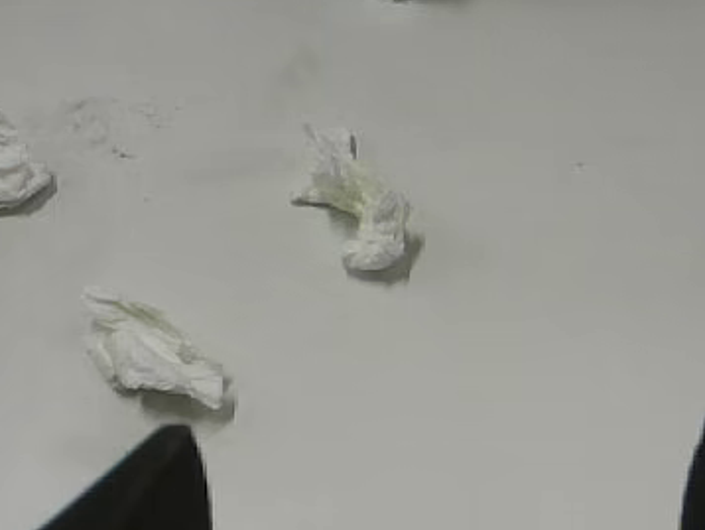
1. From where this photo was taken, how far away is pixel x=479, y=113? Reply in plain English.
In camera coordinates, pixel x=479, y=113 has a depth of 0.483 m.
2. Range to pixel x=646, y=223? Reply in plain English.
From the viewpoint of this photo, pixel x=646, y=223 is 0.433 m away.
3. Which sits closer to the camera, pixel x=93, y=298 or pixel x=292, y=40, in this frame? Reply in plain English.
Out of pixel x=93, y=298 and pixel x=292, y=40, closest to the camera is pixel x=93, y=298.
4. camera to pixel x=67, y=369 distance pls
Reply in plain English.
The z-distance from the camera to pixel x=67, y=369 is 0.394 m.
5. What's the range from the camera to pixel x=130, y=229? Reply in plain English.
Pixel x=130, y=229 appears at a camera distance of 0.440 m.
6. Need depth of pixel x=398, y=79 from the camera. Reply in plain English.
The range from the camera to pixel x=398, y=79 is 0.500 m.
